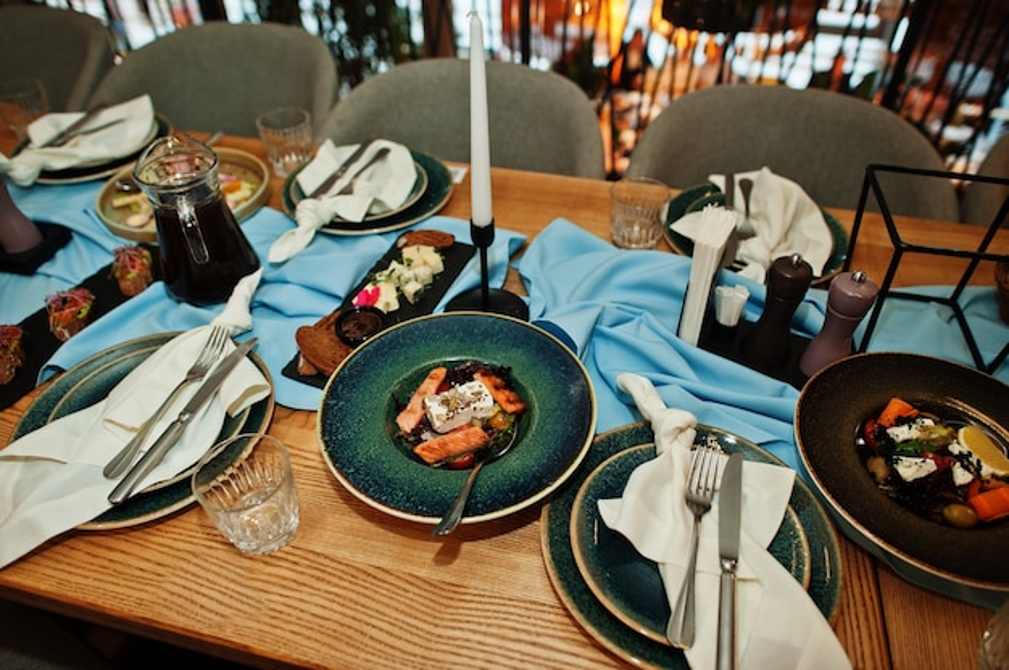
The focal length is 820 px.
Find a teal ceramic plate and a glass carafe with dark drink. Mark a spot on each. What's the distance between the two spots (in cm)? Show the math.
Teal ceramic plate: pixel (405, 368), depth ≈ 88.3 cm
Glass carafe with dark drink: pixel (194, 221), depth ≈ 94.6 cm
Offset across the image ≈ 30.1 cm
Depth offset = 94.6 - 88.3 = 6.3 cm
Distance = √(offset across the image² + depth offset²) = √(30.1² + 6.3²) = 30.8 cm
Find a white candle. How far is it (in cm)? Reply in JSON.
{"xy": [479, 128], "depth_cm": 82.1}
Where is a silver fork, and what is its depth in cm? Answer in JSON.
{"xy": [698, 509], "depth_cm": 72.7}
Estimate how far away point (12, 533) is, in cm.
74.7
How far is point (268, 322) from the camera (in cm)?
98.5
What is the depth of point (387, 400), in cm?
85.0
